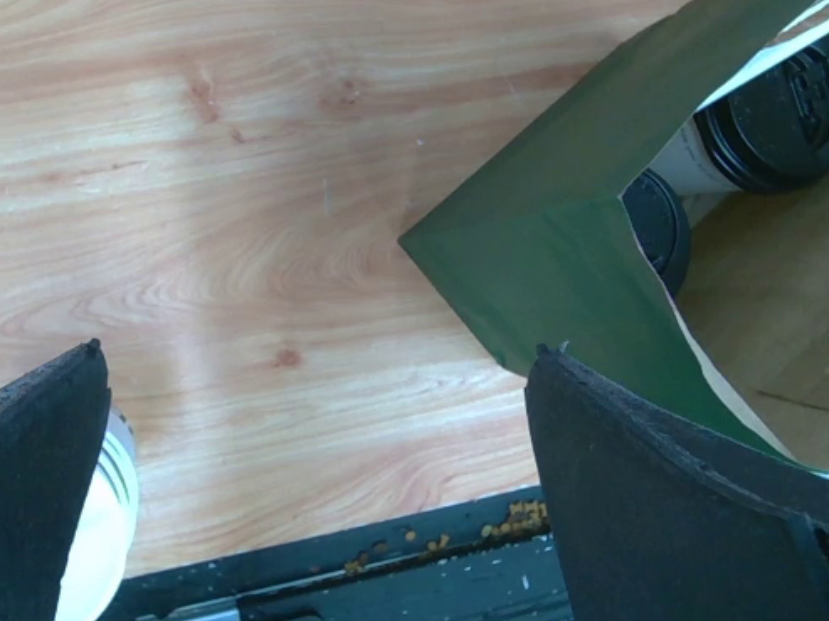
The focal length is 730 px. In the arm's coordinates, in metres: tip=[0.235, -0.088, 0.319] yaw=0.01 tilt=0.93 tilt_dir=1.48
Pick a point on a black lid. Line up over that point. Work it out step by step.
Black lid: pixel (784, 125)
Spot straight below the gripper: (255, 317)
Offset right in the image: about 0.247 m
Offset up in the image: about 0.098 m
Image right, in the arm's axes = (cos(yaw), sin(yaw)) = (cos(0.01), sin(0.01)) = (1.000, 0.010)
Image up, in the arm's axes = (-sin(yaw), cos(yaw)) = (-0.010, 1.000)
Move = offset right * image right + offset up * image up = 0.247 * (1.000, 0.010) + 0.098 * (-0.010, 1.000) = (0.246, 0.100) m
Target = tip + move = (0.235, -0.088) + (0.246, 0.100) = (0.481, 0.012) m
Distance to move = sqrt(0.246^2 + 0.100^2) = 0.266 m
Already lined up (within 0.02 m)? 0.266 >= 0.02, so no
